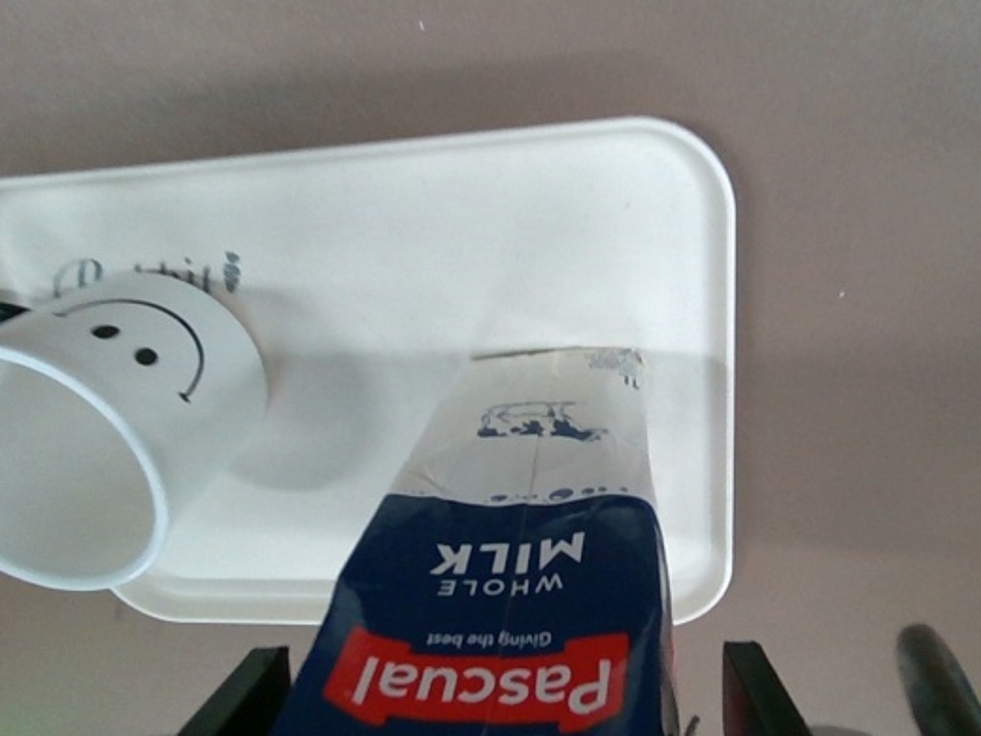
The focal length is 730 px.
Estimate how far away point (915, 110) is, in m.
0.238
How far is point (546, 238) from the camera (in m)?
0.266
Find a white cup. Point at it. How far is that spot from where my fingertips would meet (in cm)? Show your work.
Where the fingertips would meet: at (507, 655), depth: about 16.4 cm
White cup: at (104, 404), depth: about 21.9 cm
Forward = object depth - fingertip depth = 21.9 - 16.4 = 5.5 cm
Right of the fingertips: about -12.5 cm
Down from the fingertips: about -5.5 cm
Distance = sqrt(forward^2 + right^2 + down^2) = sqrt(5.5^2 + (-12.5)^2 + (-5.5)^2) = 14.7 cm
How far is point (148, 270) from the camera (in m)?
0.292
